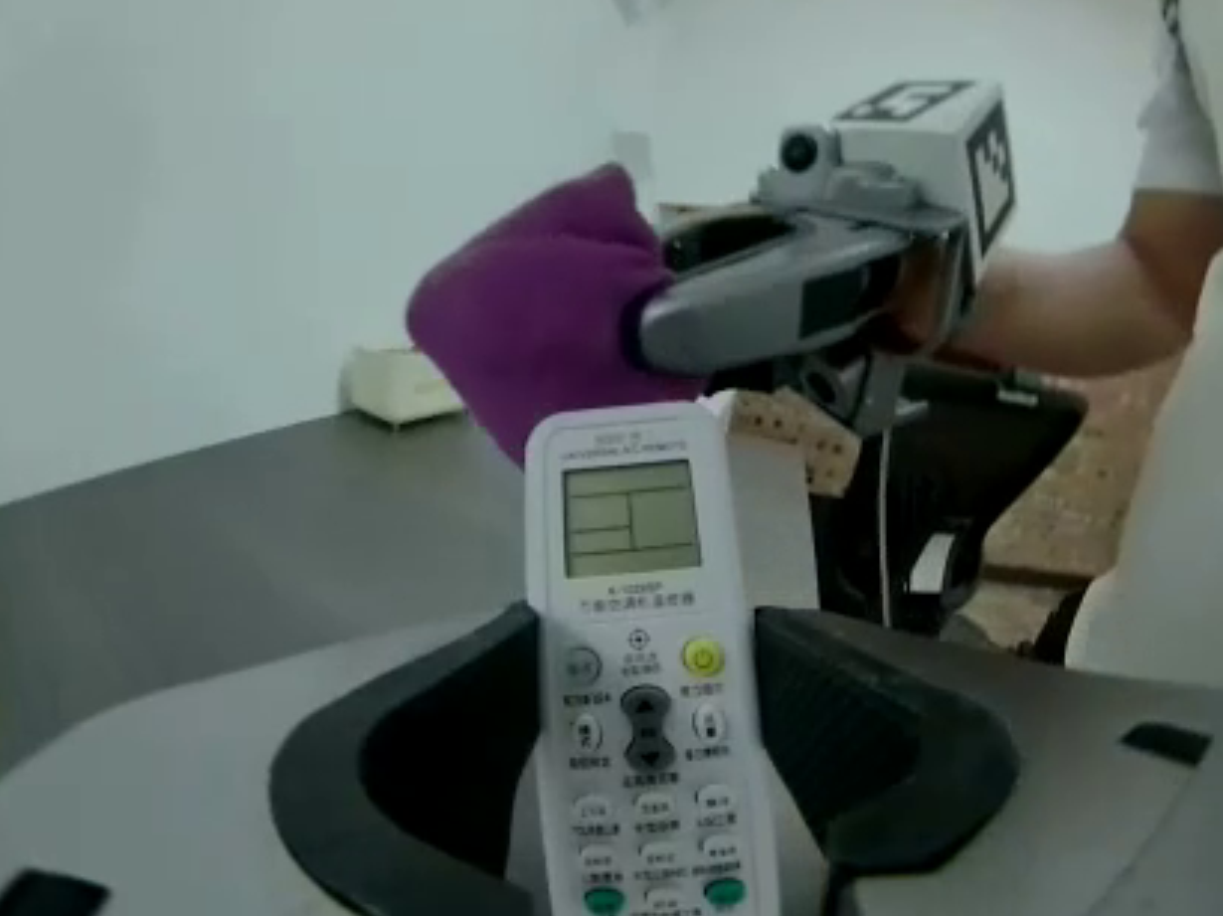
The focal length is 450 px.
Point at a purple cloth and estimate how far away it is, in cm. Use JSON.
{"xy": [520, 320], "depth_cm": 11.2}
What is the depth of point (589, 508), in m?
0.097
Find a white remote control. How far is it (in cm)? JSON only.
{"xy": [651, 771], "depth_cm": 7.5}
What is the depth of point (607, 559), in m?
0.094
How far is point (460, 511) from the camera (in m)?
0.489
